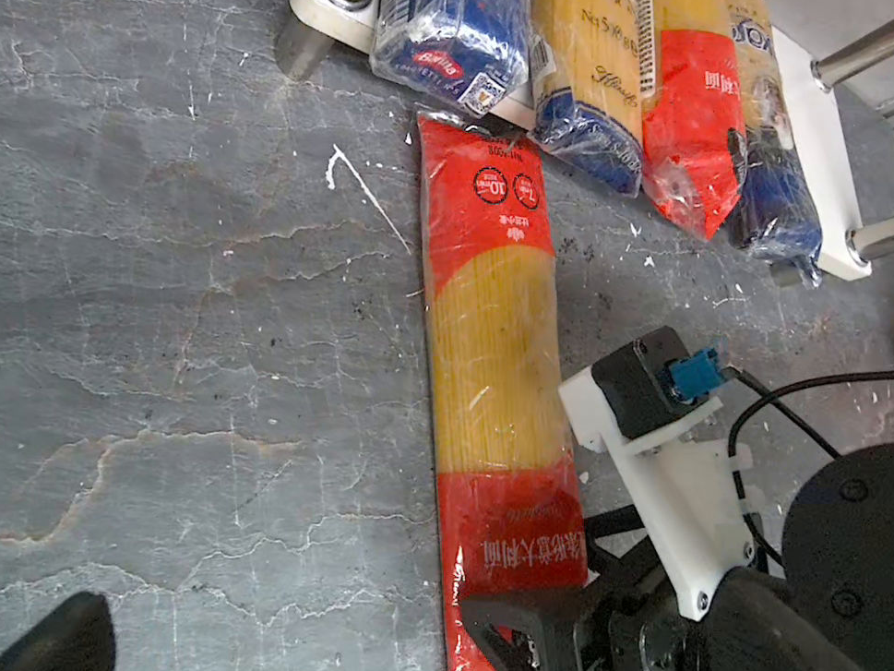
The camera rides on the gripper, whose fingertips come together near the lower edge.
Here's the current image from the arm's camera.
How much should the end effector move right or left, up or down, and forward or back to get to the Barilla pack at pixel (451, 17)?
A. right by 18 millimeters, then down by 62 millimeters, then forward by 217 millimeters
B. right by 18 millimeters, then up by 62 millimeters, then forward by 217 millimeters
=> B.
